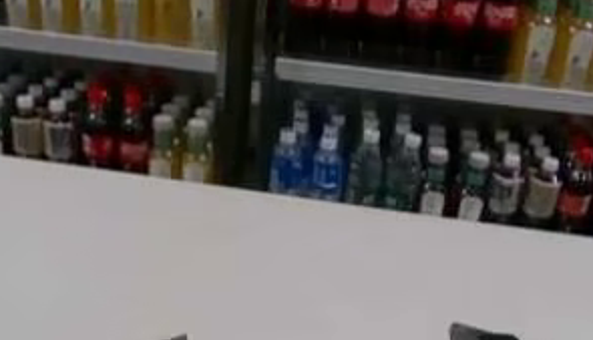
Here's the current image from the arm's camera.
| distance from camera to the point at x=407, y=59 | 4 ft. |
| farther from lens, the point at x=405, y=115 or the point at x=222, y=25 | The point at x=405, y=115. |
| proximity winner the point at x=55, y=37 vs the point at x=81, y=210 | The point at x=81, y=210. |
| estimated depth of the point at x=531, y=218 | 4 ft. |
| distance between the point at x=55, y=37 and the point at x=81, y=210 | 3 ft. |
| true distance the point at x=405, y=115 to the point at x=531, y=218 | 1 ft. |
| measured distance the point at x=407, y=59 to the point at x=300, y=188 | 1 ft. |
